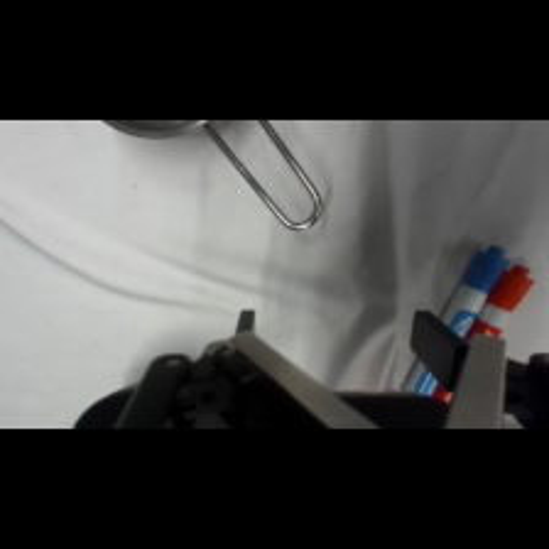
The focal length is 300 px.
- Please tell me whether the point at (3, 202) or the red pen is farther from the camera.
- The point at (3, 202).
- Find a blue pen. Give the pixel, then the depth in centimetres.
- (476, 290), 19.5 cm
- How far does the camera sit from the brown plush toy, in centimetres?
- Not found.
- what is distance of the point at (3, 400) to the camera
Measure in centimetres.
- Roughly 30.2 cm.
